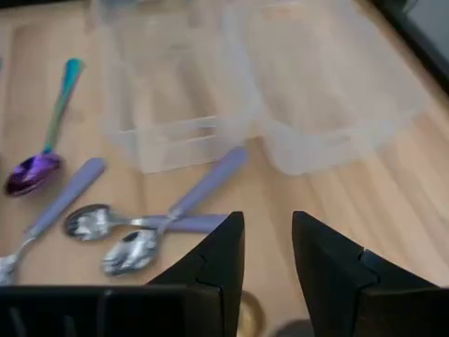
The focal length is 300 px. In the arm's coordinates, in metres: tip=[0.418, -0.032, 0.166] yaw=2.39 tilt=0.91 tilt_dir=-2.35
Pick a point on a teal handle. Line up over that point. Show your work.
Teal handle: pixel (74, 65)
Spot straight below the gripper: (248, 299)
Gap right in the picture ≈ -0.224 m
Gap up in the picture ≈ 0.276 m
Picture right, in the arm's axes = (cos(yaw), sin(yaw)) = (cos(2.39), sin(2.39)) = (-0.731, 0.683)
Picture up, in the arm's axes = (-sin(yaw), cos(yaw)) = (-0.683, -0.731)
Move = gap right × picture right + gap up × picture up = -0.224 × (-0.731, 0.683) + 0.276 × (-0.683, -0.731) = (-0.025, -0.355) m
Goal = tip + move = (0.418, -0.032) + (-0.025, -0.355) = (0.393, -0.387) m
Length of the move = √((-0.025)² + (-0.355)²) = 0.356 m
Lined up before the move (within 0.02 m)? 0.356 ≥ 0.02, so no
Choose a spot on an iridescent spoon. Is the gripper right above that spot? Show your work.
Iridescent spoon: pixel (31, 173)
Spot straight below the gripper: (248, 299)
Gap right in the picture ≈ -0.211 m
Gap up in the picture ≈ 0.107 m
Picture right, in the arm's axes = (cos(yaw), sin(yaw)) = (cos(2.39), sin(2.39)) = (-0.731, 0.683)
Picture up, in the arm's axes = (-sin(yaw), cos(yaw)) = (-0.683, -0.731)
Move = gap right × picture right + gap up × picture up = -0.211 × (-0.731, 0.683) + 0.107 × (-0.683, -0.731) = (0.081, -0.222) m
Goal = tip + move = (0.418, -0.032) + (0.081, -0.222) = (0.499, -0.254) m
Length of the move = √(0.081² + (-0.222)²) = 0.236 m
Lined up (within 0.02 m)? 0.236 ≥ 0.02, so no
